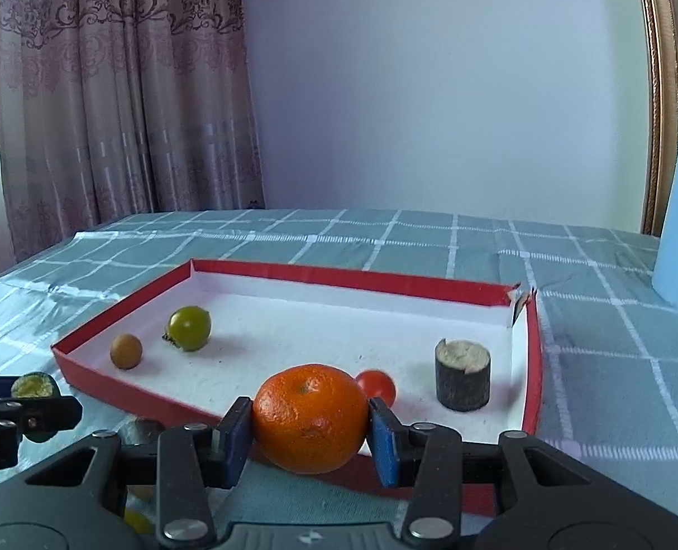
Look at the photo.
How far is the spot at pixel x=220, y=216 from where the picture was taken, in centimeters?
73.5 centimeters.
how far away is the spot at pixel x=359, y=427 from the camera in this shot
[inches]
4.9 inches.
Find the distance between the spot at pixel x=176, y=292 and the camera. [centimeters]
39.5 centimeters.
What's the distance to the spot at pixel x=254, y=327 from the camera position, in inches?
13.6 inches.
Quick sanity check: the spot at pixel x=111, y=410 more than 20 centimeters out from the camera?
Yes.
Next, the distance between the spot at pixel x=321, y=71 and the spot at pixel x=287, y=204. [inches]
19.1 inches.
